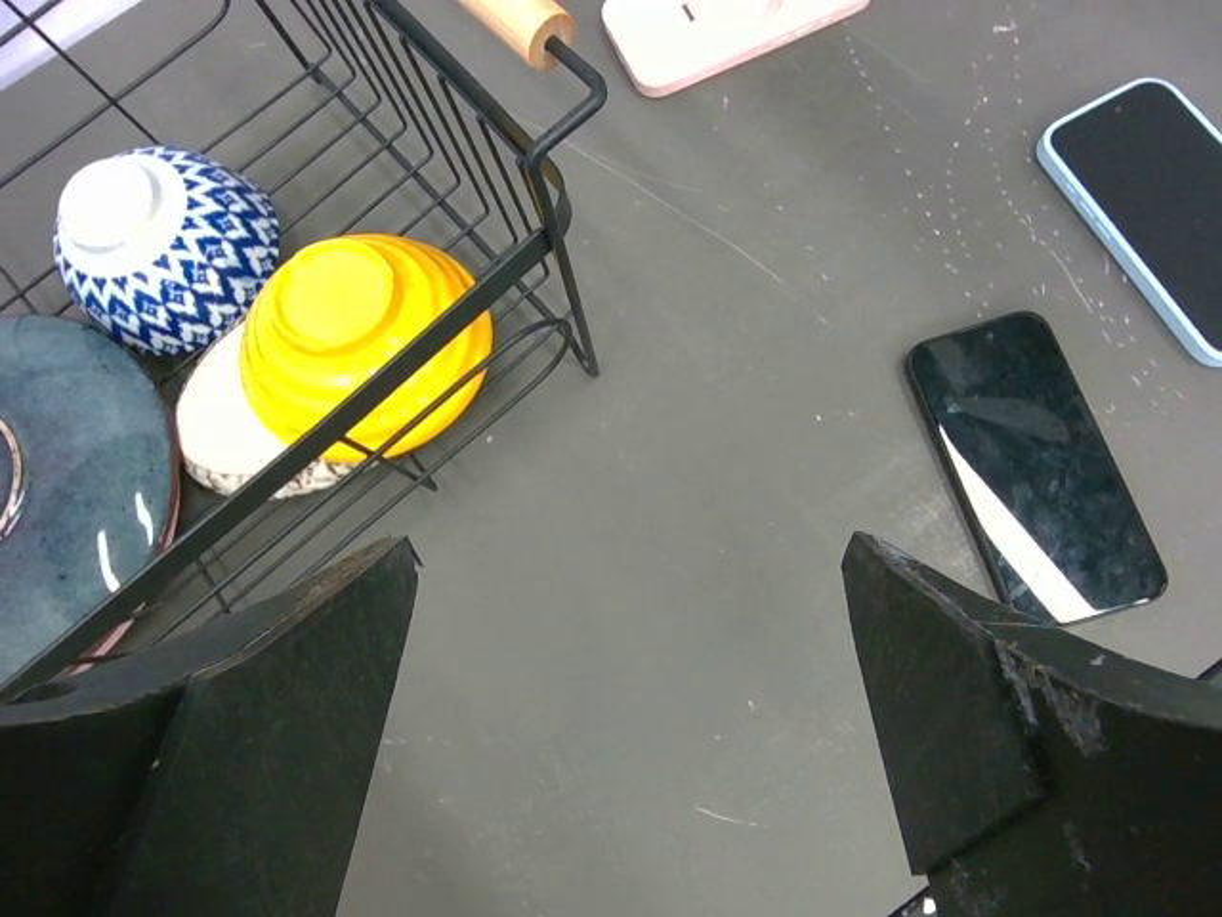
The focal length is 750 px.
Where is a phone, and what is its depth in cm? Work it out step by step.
Position in the image: (1054, 520)
Edge pixels: (969, 328), (1096, 615)
Span in pixels = √((1096 − 969)² + (615 − 328)²) = 314 px
Actual span ≈ 14.5 cm
Depth = focal length × actual span / span in pixels = 750 × 14.5 / 314 = 34.6 cm
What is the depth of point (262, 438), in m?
0.364
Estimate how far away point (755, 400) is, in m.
0.380
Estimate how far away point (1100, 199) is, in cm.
37.2
